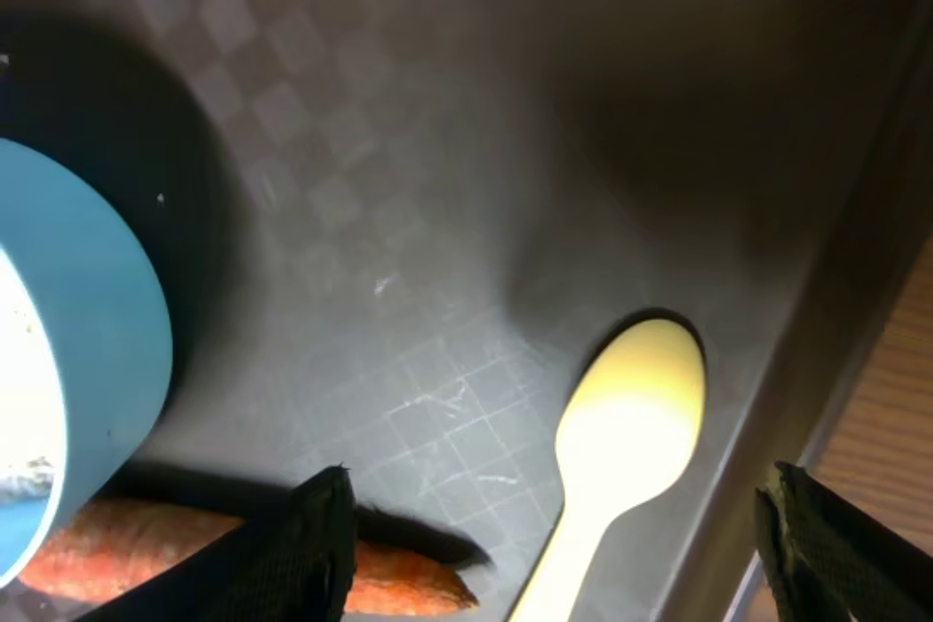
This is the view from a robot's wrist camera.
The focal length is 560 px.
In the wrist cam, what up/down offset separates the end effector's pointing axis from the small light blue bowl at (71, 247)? 3.3 centimeters up
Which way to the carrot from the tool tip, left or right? left
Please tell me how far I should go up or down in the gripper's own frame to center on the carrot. 5.0 centimeters down
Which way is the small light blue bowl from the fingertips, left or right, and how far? 10.3 centimeters left
